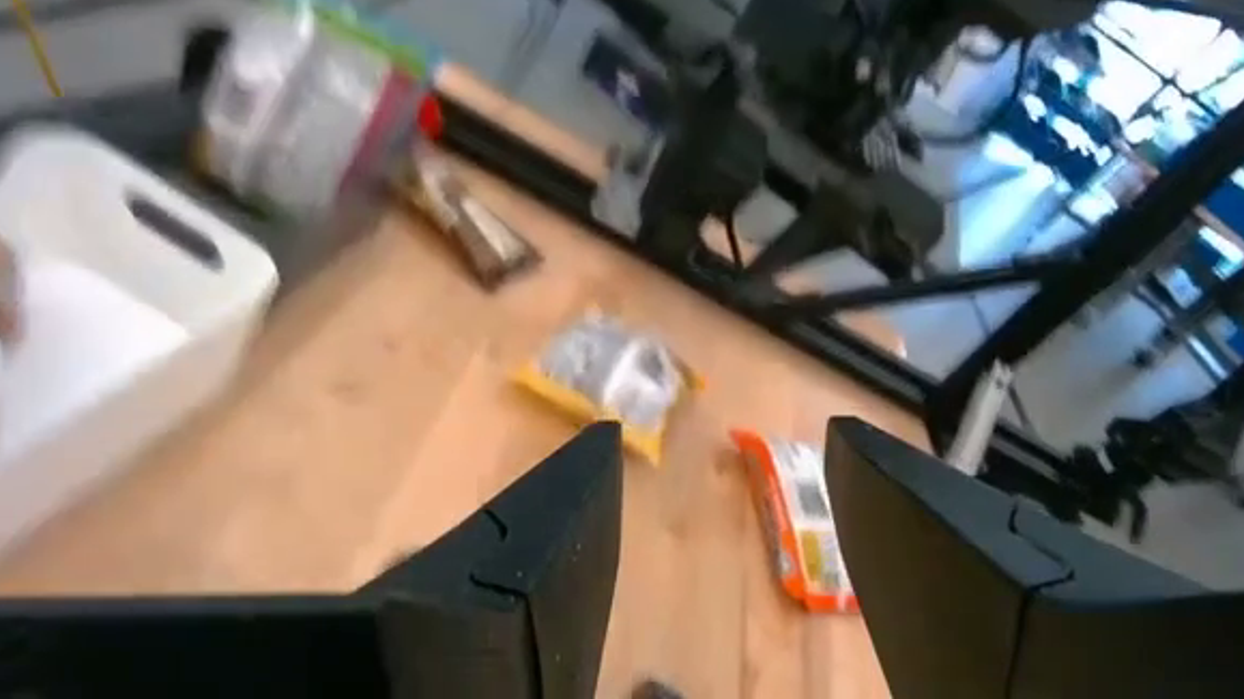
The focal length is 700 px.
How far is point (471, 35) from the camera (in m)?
2.983
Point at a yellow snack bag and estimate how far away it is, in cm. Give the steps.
Location: (609, 375)
Edge pixels: (550, 342), (671, 411)
Size in the image = sqrt((671 - 550)^2 + (411 - 342)^2) = 139 px
Actual size ≈ 10.1 cm
Depth = focal length * actual size / size in the image = 700 * 10.1 / 139 = 50.9 cm
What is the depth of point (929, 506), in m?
0.074
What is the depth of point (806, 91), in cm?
32.3
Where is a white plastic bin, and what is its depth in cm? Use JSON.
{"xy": [149, 282], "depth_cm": 38.5}
